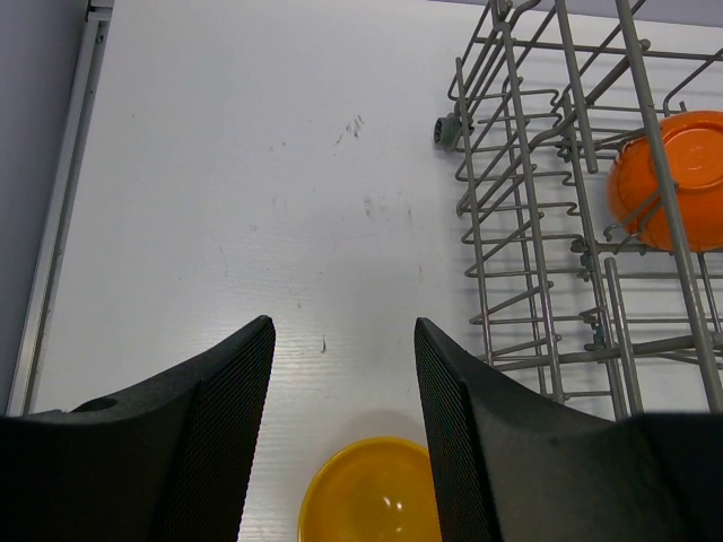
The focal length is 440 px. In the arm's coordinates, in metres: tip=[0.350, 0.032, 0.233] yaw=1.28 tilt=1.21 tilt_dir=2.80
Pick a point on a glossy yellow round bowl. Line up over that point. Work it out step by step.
Glossy yellow round bowl: at (373, 491)
Spot straight below the gripper: (323, 382)
Gap right in the image ≈ 0.040 m
Gap up in the image ≈ -0.080 m
Image right, in the arm's axes = (cos(yaw), sin(yaw)) = (cos(1.28), sin(1.28)) = (0.287, 0.958)
Image up, in the arm's axes = (-sin(yaw), cos(yaw)) = (-0.958, 0.287)
Move = gap right × image right + gap up × image up = 0.040 × (0.287, 0.958) + (-0.080) × (-0.958, 0.287) = (0.088, 0.015) m
Target = tip + move = (0.350, 0.032) + (0.088, 0.015) = (0.438, 0.047) m
Distance to move = √(0.088² + 0.015²) = 0.089 m
Lined up before moving (within 0.02 m)? 0.089 ≥ 0.02, so no
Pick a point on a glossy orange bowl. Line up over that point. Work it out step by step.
Glossy orange bowl: at (691, 134)
Spot straight below the gripper: (323, 382)
Gap right in the image ≈ 0.265 m
Gap up in the image ≈ 0.174 m
Image right, in the arm's axes = (cos(yaw), sin(yaw)) = (cos(1.28), sin(1.28)) = (0.287, 0.958)
Image up, in the arm's axes = (-sin(yaw), cos(yaw)) = (-0.958, 0.287)
Move = gap right × image right + gap up × image up = 0.265 × (0.287, 0.958) + 0.174 × (-0.958, 0.287) = (-0.091, 0.304) m
Target = tip + move = (0.350, 0.032) + (-0.091, 0.304) = (0.259, 0.336) m
Distance to move = √((-0.091)² + 0.304²) = 0.317 m
Lined up before moving (within 0.02 m)? 0.317 ≥ 0.02, so no
